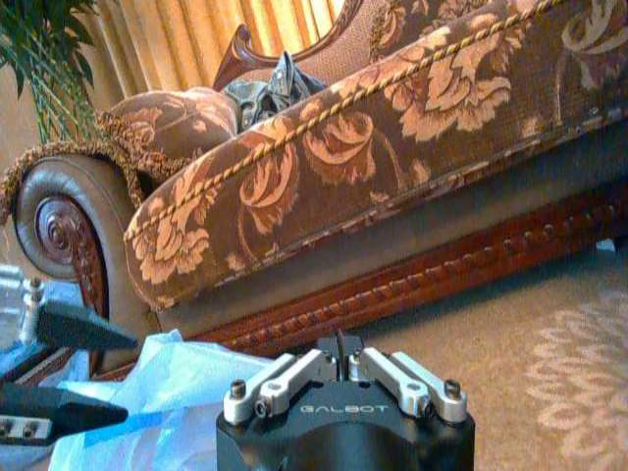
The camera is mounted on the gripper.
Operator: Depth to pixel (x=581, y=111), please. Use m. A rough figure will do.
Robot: 0.52 metres
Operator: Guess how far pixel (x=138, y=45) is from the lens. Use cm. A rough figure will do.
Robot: 213 centimetres
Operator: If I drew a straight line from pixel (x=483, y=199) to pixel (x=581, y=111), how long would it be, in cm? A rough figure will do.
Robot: 19 centimetres
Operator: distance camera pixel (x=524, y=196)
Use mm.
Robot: 648 millimetres
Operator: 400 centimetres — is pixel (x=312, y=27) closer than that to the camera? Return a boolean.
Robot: true
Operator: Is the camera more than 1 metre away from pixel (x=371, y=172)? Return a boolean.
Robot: false
